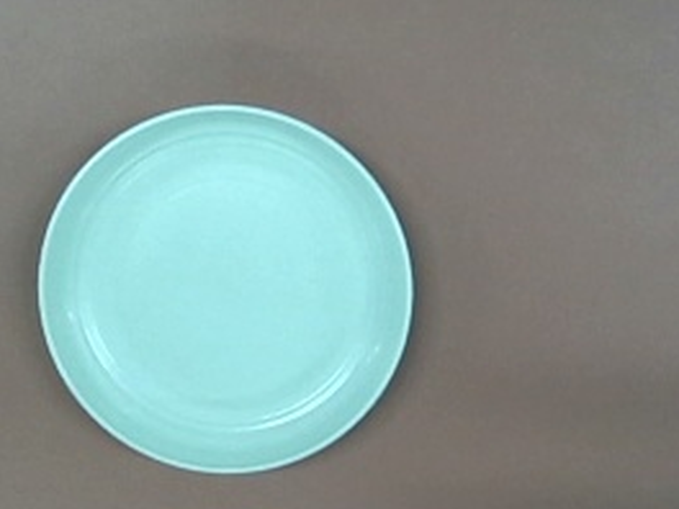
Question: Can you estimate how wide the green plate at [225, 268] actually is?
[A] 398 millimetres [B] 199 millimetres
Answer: B

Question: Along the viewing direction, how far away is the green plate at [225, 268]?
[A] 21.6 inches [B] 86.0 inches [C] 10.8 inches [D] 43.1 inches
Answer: A

